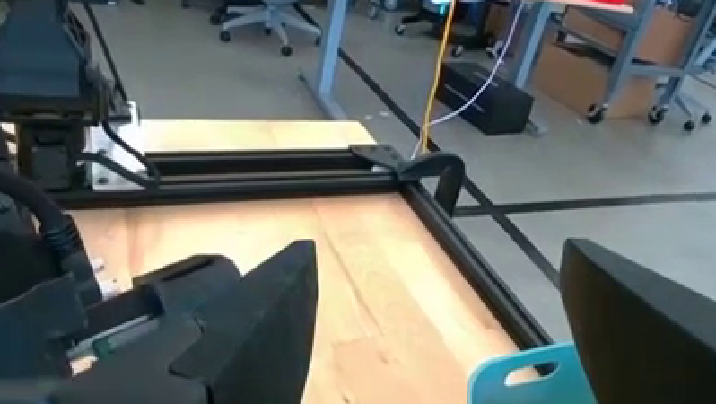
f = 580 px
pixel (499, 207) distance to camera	2.39 m
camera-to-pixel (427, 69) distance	3.70 m
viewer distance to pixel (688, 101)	3.89 m
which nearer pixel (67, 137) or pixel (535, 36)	pixel (67, 137)
